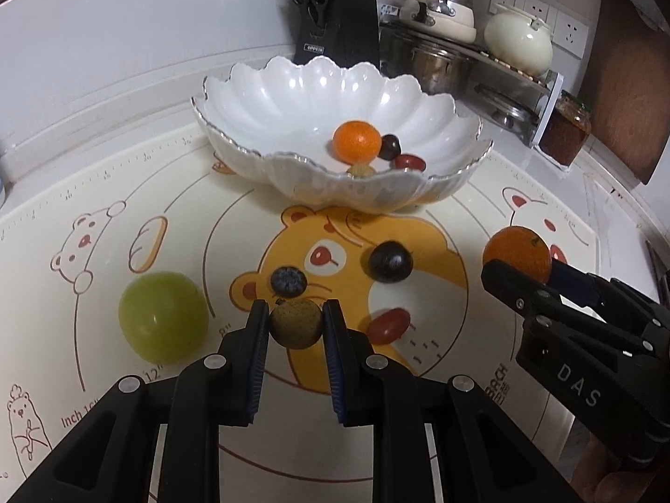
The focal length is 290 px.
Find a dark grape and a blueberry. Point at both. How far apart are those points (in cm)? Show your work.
Dark grape: at (390, 261), depth ≈ 17.5 cm
Blueberry: at (288, 280), depth ≈ 16.7 cm
Difference across the image ≈ 6.5 cm
Depth difference = 17.5 - 16.7 = 0.8 cm
Straight-line distance = √(difference across the image² + depth difference²) = √(6.5² + 0.8²) = 6.5 cm
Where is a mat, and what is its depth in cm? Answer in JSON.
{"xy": [65, 338], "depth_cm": 13.6}
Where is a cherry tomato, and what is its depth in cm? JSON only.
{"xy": [388, 325], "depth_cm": 15.0}
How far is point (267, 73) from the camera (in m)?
0.315
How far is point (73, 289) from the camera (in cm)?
16.2
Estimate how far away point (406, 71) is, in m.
0.493
